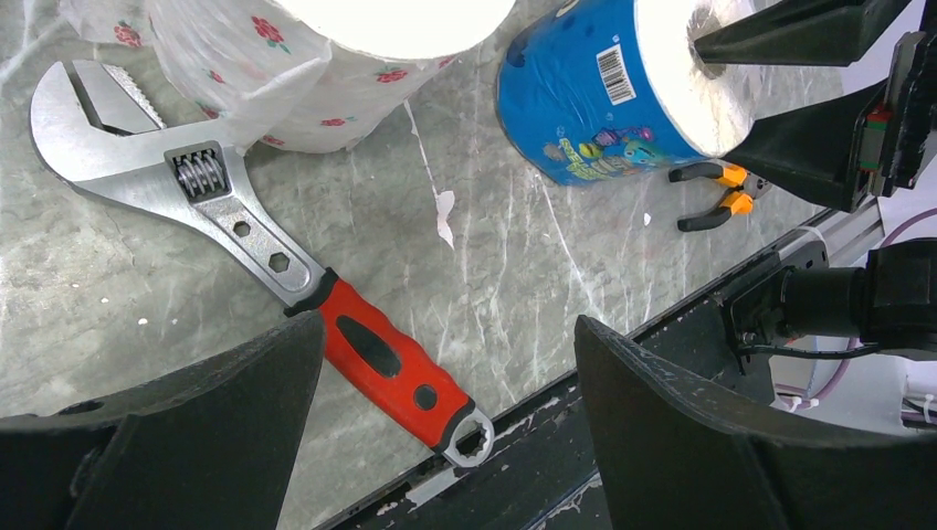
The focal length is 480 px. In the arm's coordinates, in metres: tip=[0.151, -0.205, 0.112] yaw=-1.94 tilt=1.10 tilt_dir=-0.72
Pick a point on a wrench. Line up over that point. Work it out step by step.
Wrench: at (170, 171)
Spot straight below the gripper: (348, 320)
Offset right in the image ≈ -0.075 m
Offset up in the image ≈ 0.059 m
Image right, in the arm's axes = (cos(yaw), sin(yaw)) = (cos(-1.94), sin(-1.94)) = (-0.361, -0.933)
Image up, in the arm's axes = (-sin(yaw), cos(yaw)) = (0.933, -0.361)
Move = offset right × image right + offset up × image up = -0.075 × (-0.361, -0.933) + 0.059 × (0.933, -0.361) = (0.082, 0.049) m
Goal = tip + move = (0.151, -0.205) + (0.082, 0.049) = (0.233, -0.156) m
Distance to move = √(0.082² + 0.049²) = 0.096 m
Lined up to begin with (within 0.02 m)? 0.096 ≥ 0.02, so no
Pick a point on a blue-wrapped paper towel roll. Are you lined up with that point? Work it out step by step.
Blue-wrapped paper towel roll: at (616, 107)
Spot straight below the gripper: (348, 320)
Offset right in the image ≈ 0.103 m
Offset up in the image ≈ 0.104 m
Image right, in the arm's axes = (cos(yaw), sin(yaw)) = (cos(-1.94), sin(-1.94)) = (-0.361, -0.933)
Image up, in the arm's axes = (-sin(yaw), cos(yaw)) = (0.933, -0.361)
Move = offset right × image right + offset up × image up = 0.103 × (-0.361, -0.933) + 0.104 × (0.933, -0.361) = (0.060, -0.134) m
Goal = tip + move = (0.151, -0.205) + (0.060, -0.134) = (0.211, -0.339) m
Distance to move = √(0.060² + (-0.134)²) = 0.147 m
Lined up (within 0.02 m)? 0.147 ≥ 0.02, so no
